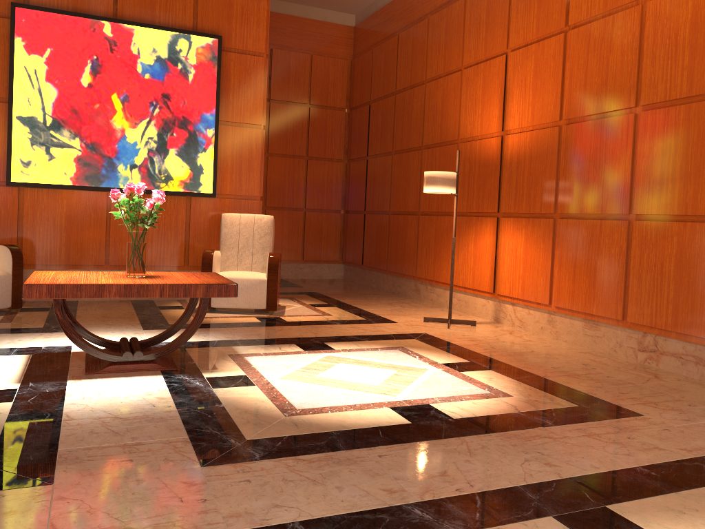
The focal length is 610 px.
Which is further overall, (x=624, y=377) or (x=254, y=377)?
(x=624, y=377)

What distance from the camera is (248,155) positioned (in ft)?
22.4

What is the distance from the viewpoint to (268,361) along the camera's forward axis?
158 inches

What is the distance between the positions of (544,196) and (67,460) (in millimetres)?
4341

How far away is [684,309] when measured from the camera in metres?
4.11

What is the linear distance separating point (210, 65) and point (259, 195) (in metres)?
1.50

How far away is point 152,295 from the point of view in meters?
3.53

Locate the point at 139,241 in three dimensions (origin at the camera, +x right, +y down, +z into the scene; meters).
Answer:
(-1.33, 0.01, 3.81)

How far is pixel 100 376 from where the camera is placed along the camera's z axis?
3.48 metres

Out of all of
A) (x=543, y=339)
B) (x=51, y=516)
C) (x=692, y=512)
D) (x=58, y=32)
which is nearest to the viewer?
(x=51, y=516)

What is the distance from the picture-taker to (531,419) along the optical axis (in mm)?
3050

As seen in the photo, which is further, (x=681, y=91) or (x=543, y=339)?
(x=543, y=339)

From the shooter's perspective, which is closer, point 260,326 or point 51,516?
point 51,516

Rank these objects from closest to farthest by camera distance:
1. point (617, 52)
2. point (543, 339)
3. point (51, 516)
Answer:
point (51, 516) < point (617, 52) < point (543, 339)

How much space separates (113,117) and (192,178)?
0.98 metres

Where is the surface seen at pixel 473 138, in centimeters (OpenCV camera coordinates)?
(129, -108, 649)

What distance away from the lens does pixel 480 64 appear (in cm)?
638

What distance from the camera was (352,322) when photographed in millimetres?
5711

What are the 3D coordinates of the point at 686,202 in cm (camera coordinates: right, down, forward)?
(225, -26, 412)

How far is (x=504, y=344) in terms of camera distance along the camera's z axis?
4951 mm

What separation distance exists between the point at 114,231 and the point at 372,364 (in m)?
3.55

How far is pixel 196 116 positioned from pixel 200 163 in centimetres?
50

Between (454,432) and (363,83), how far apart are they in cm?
710
